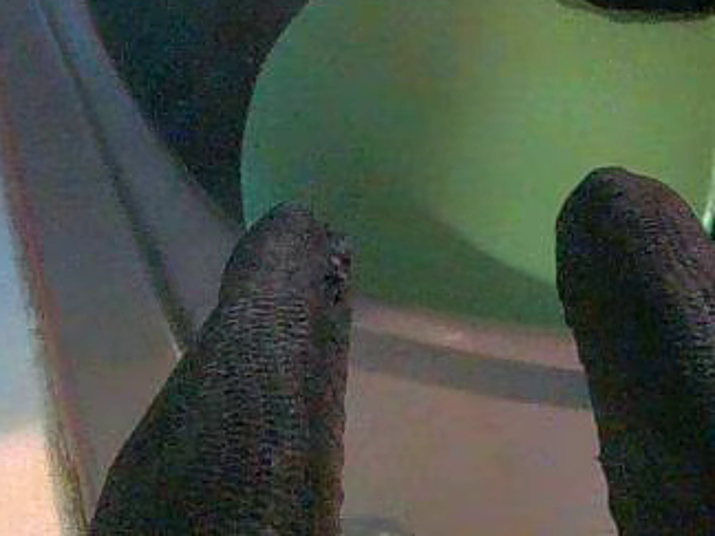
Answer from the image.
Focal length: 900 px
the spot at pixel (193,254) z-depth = 18 cm
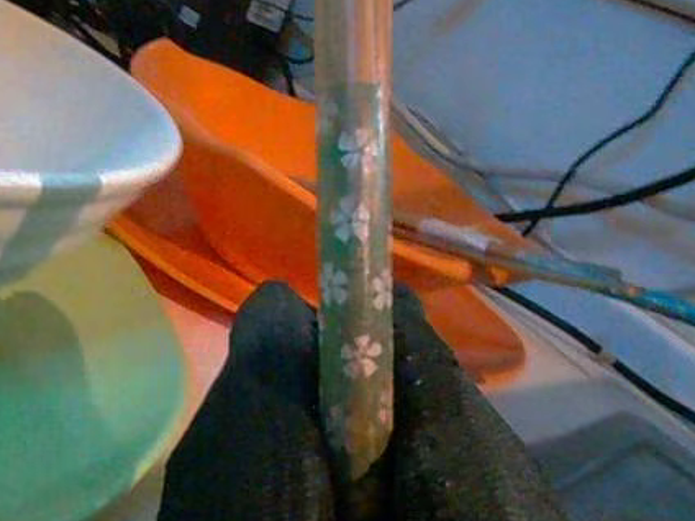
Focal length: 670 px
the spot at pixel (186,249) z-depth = 24 cm
